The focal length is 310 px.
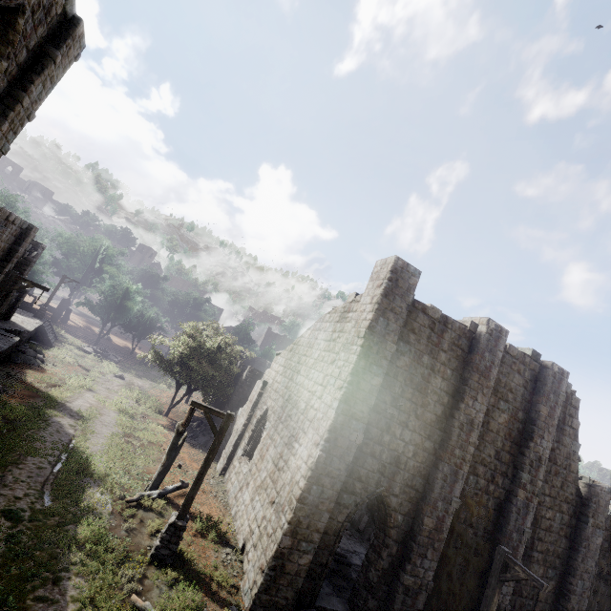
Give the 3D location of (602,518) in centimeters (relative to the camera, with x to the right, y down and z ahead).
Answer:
(1408, 1011, 1447)

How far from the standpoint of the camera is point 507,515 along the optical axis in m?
12.6

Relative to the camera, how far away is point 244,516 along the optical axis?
13.0 meters

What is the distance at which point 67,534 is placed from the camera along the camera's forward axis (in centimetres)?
884

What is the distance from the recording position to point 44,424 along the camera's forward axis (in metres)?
14.5

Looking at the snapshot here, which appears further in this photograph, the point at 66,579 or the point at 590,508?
the point at 590,508

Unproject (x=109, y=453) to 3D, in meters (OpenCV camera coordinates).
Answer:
(-9.26, 7.01, 14.42)

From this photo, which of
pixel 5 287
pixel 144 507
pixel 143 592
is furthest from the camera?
pixel 5 287

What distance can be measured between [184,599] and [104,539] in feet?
10.6

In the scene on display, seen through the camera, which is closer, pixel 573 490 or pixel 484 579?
pixel 484 579

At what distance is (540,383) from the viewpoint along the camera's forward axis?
13.8 metres

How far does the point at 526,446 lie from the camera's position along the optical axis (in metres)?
13.2

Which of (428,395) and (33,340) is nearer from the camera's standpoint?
(428,395)

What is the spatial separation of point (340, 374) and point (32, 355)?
80.3 ft

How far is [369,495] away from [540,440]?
8.36 meters

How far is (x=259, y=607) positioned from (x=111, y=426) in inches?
518

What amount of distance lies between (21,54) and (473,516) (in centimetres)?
2133

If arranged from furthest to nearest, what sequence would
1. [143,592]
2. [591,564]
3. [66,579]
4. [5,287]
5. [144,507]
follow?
[591,564] → [5,287] → [144,507] → [143,592] → [66,579]

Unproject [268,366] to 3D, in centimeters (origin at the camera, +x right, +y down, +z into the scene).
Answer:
(-470, 775, 3906)

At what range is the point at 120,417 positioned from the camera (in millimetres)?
19547

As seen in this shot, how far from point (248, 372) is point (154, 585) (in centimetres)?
1541

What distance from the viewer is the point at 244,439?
1780 cm

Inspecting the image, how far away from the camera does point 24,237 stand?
53.5 ft
